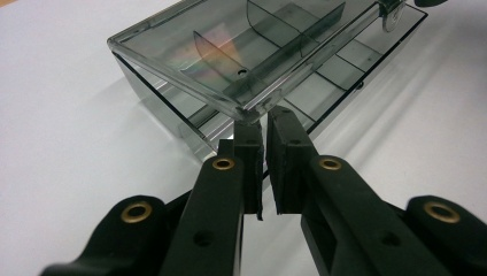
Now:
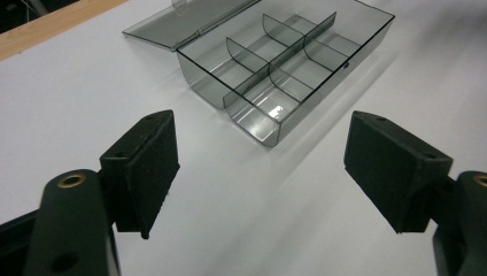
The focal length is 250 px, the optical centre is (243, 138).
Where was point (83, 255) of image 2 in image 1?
on the gripper
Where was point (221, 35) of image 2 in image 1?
[185, 26]
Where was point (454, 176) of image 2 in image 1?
out of view
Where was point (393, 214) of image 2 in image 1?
on the gripper
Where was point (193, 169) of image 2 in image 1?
hidden
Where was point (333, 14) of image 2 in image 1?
[341, 5]
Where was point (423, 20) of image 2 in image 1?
[453, 19]
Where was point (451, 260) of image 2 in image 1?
on the gripper
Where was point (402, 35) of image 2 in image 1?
[427, 38]
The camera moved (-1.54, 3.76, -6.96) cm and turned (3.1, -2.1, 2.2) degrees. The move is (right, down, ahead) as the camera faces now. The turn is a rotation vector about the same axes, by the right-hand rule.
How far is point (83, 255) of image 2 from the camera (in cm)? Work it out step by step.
Same point in image 1: it moves with the camera, so can't triangulate
Depth by eye ≈ 4.8 cm
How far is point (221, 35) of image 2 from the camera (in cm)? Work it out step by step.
Same point in image 1: (185, 26)
Lens distortion: small
Without the rotation = (185, 26) rotated by (-3.1, 2.1, -2.2) degrees = (192, 45)
Shift in x = 192 − 221 = -29 px
Pixels from centre = 192 − 243 = -51 px
Depth = (focal length × move right − pixels from centre × move ahead) / shift = (250 × (-1.54) − (-51) × (-6.96)) / (-29) = (-385 − 354.96) / (-29) = -739.96 / (-29) = 25.5 cm
